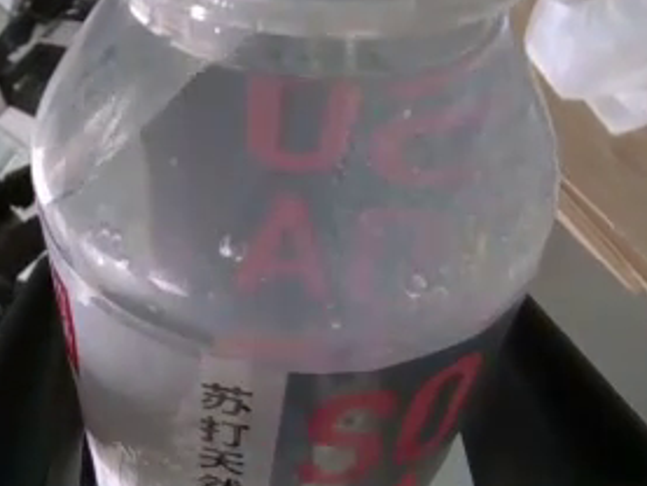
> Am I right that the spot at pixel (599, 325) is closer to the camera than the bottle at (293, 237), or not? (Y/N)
N
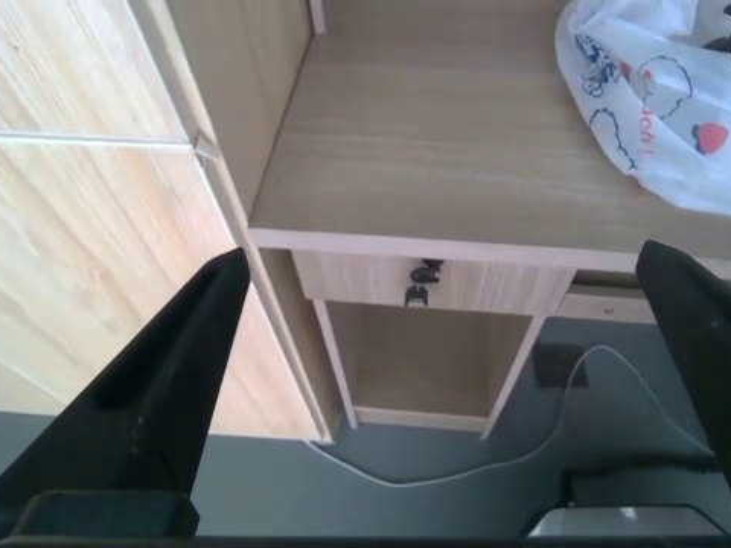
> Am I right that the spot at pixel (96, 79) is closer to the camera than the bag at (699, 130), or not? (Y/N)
Y
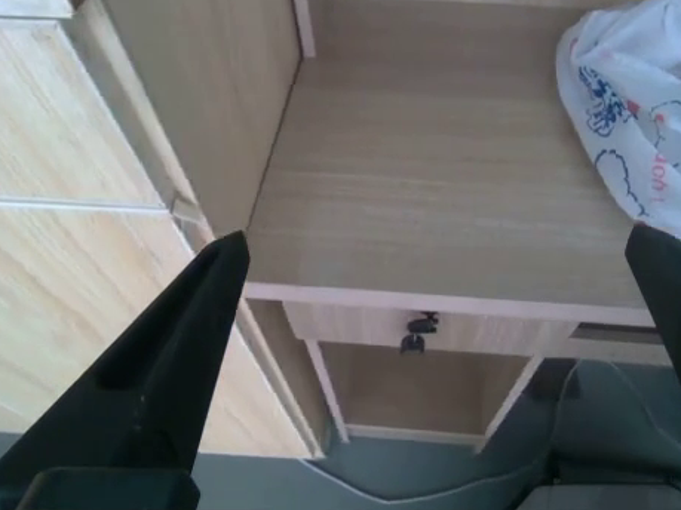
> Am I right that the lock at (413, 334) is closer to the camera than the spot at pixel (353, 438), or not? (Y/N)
Y
